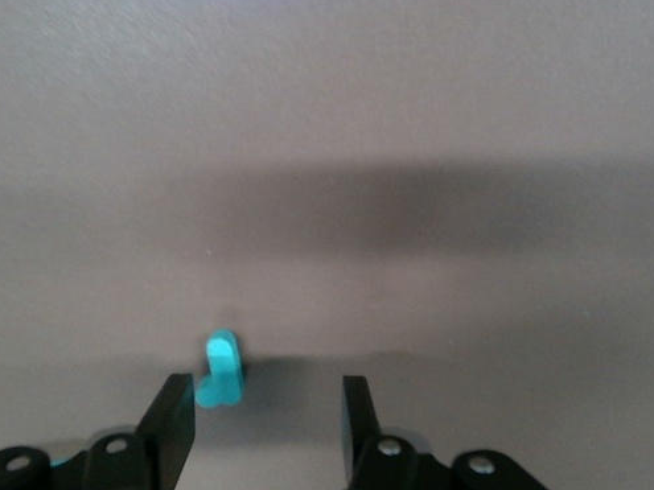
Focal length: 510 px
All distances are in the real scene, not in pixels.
**Based on this photo, what's the distance between the spot at pixel [175, 324] and the spot at pixel [62, 229]? Round it.**
Around 5 cm, point to point.

**What depth does the camera see the spot at pixel [189, 345] at? Round it.**
About 18 cm from the camera.

**Identify the one closer to the camera: the spot at pixel [62, 229] or the spot at pixel [317, 477].**
The spot at pixel [62, 229] is closer.

